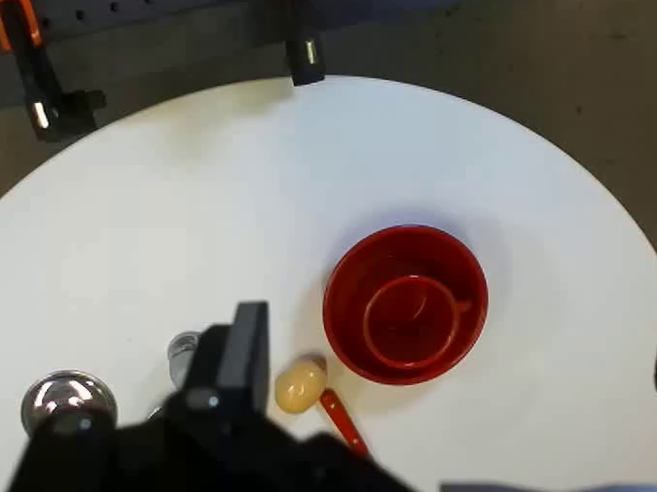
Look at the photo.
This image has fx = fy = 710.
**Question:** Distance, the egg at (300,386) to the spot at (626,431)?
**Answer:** about 39.0 cm

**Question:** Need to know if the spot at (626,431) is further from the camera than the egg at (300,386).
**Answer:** yes

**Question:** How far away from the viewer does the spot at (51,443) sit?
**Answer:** about 10.2 cm

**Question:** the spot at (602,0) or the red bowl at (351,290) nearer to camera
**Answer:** the red bowl at (351,290)

